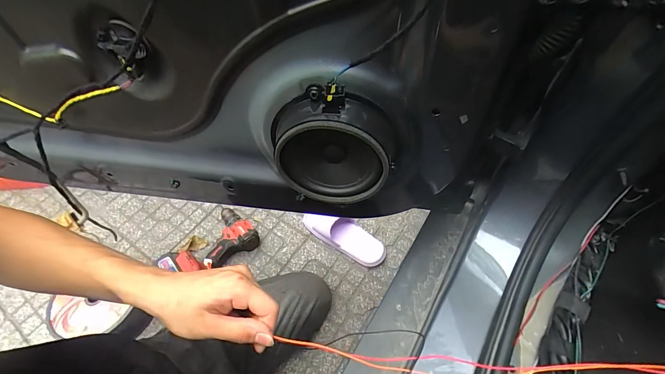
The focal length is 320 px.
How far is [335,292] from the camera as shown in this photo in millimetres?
839

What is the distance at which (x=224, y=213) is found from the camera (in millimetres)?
959

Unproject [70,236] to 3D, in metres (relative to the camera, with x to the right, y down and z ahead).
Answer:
(-0.276, 0.052, 0.340)

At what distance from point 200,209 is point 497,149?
33.72 inches

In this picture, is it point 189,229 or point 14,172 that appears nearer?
point 14,172

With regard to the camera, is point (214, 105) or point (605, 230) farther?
point (605, 230)

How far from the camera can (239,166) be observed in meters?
0.43

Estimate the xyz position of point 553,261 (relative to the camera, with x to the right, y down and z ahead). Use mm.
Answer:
(277, 93, 401)

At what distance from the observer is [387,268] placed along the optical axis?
2.863 ft

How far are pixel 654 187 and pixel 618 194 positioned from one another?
3.8cm

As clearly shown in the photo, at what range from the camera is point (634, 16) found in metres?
0.26

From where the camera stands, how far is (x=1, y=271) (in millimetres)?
337

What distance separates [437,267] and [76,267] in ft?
1.61

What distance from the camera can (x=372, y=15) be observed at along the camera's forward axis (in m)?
0.28

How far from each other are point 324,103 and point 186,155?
225 mm

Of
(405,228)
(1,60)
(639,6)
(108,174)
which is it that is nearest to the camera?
(639,6)

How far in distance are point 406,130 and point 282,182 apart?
18.5 cm

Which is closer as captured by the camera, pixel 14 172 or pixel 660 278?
pixel 660 278

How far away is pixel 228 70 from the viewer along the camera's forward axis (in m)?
0.31

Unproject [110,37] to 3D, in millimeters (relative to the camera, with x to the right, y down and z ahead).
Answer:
(-236, -159, 344)

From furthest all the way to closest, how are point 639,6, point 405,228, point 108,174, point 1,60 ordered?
point 405,228 → point 108,174 → point 1,60 → point 639,6

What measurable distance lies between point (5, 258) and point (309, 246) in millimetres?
653

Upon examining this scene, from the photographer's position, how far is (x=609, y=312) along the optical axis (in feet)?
1.43
